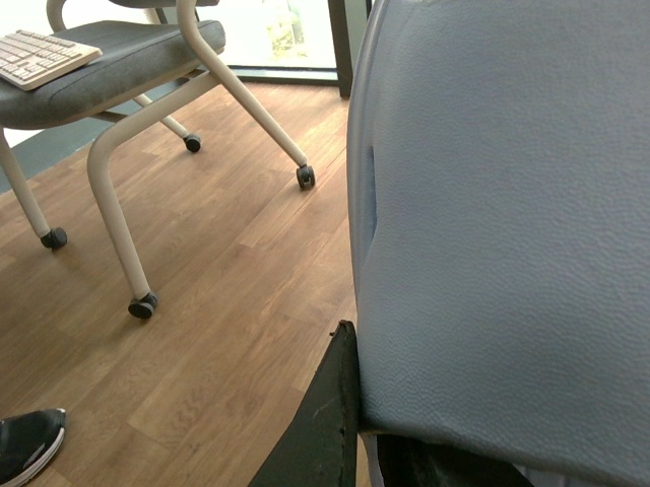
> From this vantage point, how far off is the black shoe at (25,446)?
63.9 cm from the camera.
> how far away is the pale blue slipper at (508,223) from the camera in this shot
Looks like 5.9 cm.
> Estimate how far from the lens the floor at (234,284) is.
About 84.9 cm.
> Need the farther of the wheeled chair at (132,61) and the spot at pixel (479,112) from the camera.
The wheeled chair at (132,61) is deeper.
